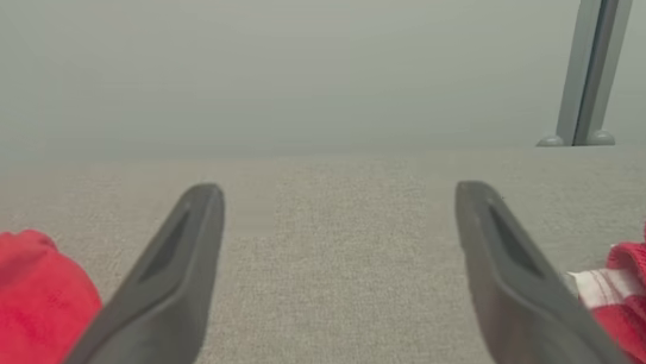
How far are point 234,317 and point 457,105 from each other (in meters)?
0.543

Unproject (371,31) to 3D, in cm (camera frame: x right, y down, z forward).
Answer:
(6.1, -18.8, 72.1)

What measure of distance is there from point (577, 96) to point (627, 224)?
45.9 centimetres

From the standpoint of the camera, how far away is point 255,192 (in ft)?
1.435

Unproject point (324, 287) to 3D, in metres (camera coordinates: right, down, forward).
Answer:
(0.001, 0.059, 0.328)

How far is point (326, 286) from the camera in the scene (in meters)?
0.330

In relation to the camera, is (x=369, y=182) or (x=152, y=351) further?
(x=369, y=182)

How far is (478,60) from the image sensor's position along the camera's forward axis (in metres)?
0.744

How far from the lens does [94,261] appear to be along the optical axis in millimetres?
363

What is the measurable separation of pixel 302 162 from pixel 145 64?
34.1 centimetres

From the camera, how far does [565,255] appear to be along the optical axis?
343mm

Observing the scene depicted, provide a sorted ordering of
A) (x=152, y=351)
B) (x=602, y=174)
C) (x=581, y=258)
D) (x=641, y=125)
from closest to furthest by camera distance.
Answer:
(x=152, y=351) < (x=581, y=258) < (x=602, y=174) < (x=641, y=125)

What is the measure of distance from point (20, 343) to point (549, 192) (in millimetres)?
340

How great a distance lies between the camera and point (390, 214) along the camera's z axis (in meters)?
0.397

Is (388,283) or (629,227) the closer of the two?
(388,283)

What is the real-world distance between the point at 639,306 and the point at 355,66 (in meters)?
0.525

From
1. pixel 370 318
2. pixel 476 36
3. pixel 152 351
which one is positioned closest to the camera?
pixel 152 351

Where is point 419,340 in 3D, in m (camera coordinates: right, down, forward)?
(0.048, 0.079, 0.291)

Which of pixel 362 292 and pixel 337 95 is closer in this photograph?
pixel 362 292

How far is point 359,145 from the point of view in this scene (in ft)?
2.615

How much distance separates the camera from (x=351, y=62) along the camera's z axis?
0.738 m

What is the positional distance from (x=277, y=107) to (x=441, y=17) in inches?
9.40

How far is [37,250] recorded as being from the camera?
11.36 inches
